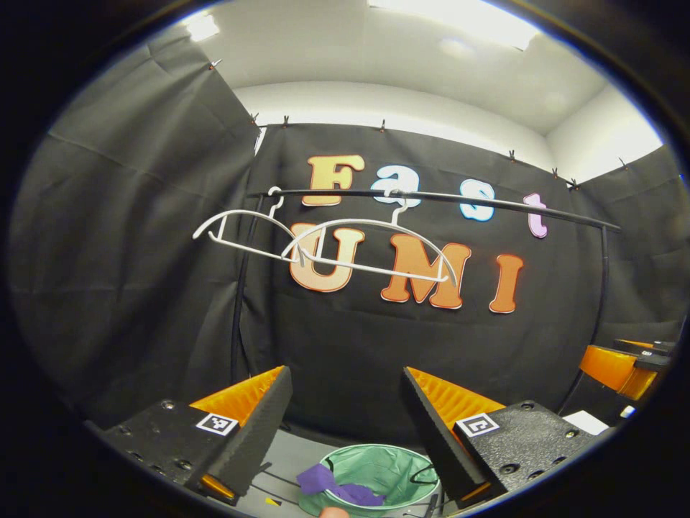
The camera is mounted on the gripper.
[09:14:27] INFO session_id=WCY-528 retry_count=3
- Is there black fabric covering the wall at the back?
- Yes, black fabric hangs across the back.
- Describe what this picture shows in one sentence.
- A fisheye view from a gripper shows white hangers on a dark rail in front of a black cloth backdrop with colourful letters, with a green basket below.
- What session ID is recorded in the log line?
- The session ID is WCY-528.
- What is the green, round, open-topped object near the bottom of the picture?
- It is a fabric basket or bin with something purple in it.
- Which object, the black rail @ [437, 198] or the spot at pixel [365, 328], has more distance to the camera? Reply in plain English.
- I think the spot at pixel [365, 328].
